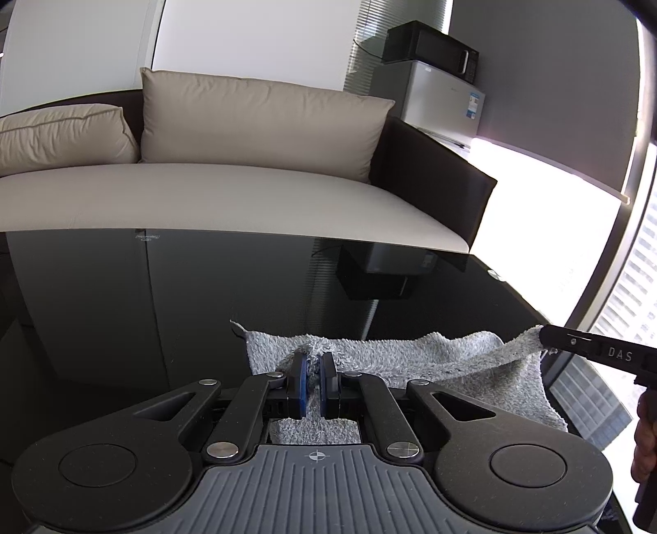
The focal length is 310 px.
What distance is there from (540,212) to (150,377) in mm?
1432

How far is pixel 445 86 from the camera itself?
45.65 inches

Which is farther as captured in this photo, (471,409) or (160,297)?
(160,297)

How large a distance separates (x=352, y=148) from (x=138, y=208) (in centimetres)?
83.1

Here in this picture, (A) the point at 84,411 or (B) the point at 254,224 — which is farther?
(B) the point at 254,224

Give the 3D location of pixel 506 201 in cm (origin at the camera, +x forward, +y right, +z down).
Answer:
(122.5, 90.3, -41.6)

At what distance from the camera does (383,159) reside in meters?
1.23

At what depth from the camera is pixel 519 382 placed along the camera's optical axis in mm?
200

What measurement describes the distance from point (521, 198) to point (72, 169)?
1817mm

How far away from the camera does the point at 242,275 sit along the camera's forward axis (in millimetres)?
339

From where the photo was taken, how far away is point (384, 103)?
1058mm

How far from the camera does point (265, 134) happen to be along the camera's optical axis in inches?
38.45

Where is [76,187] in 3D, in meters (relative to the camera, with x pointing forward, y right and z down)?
(0.603, -0.658, -0.274)

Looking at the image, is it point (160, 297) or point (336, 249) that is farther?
point (336, 249)

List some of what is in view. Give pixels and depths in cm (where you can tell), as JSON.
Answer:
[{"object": "grey fluffy towel", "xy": [410, 362]}, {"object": "microwave", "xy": [430, 58], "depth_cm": 116.6}, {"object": "black glass table", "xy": [123, 308]}, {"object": "beige sofa", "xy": [230, 197], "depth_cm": 66.9}]

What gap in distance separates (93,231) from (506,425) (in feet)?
1.68

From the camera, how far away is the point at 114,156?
0.85m

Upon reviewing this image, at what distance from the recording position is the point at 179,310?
0.885ft
